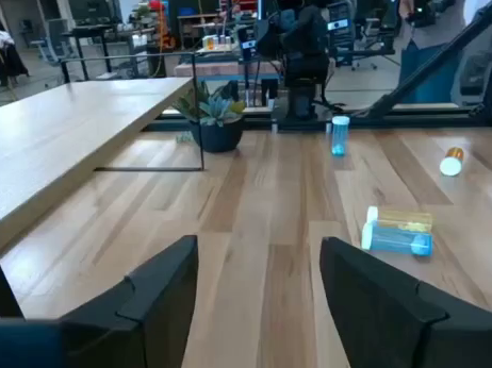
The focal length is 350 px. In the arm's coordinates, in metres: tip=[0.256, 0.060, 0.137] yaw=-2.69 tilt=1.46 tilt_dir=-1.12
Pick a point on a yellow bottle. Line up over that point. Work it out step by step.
Yellow bottle: at (415, 221)
Going straight down, the gripper lands: below the image
Gap right in the image ≈ 0.177 m
Gap up in the image ≈ 0.231 m
Image right, in the arm's axes = (cos(yaw), sin(yaw)) = (cos(-2.69), sin(-2.69)) = (-0.900, -0.436)
Image up, in the arm's axes = (-sin(yaw), cos(yaw)) = (0.436, -0.900)
Move = gap right × image right + gap up × image up = 0.177 × (-0.900, -0.436) + 0.231 × (0.436, -0.900) = (-0.059, -0.285) m
New position = tip + move = (0.256, 0.060) + (-0.059, -0.285) = (0.197, -0.225) m
Distance to move = √((-0.059)² + (-0.285)²) = 0.291 m
Already lined up (within 0.02 m)? 0.291 ≥ 0.02, so no
